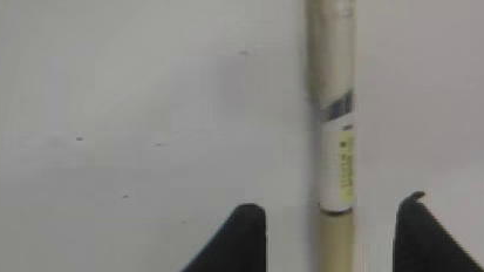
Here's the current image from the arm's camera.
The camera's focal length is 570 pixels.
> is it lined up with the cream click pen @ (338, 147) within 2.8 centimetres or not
yes
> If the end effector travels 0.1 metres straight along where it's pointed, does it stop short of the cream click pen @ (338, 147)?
no
